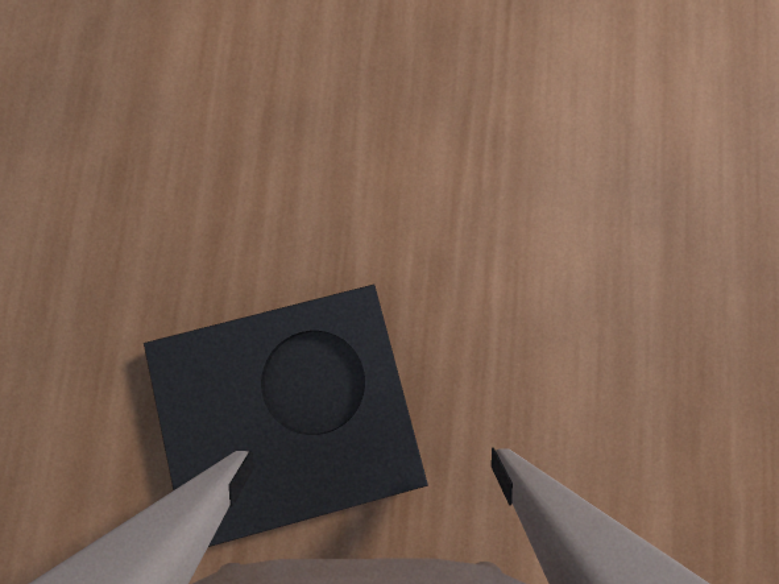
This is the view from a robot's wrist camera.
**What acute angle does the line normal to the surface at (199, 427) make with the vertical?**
0 degrees

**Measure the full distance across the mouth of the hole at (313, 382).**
3.6 cm

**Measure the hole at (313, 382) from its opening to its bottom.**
0.5 cm

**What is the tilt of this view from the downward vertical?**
10 degrees

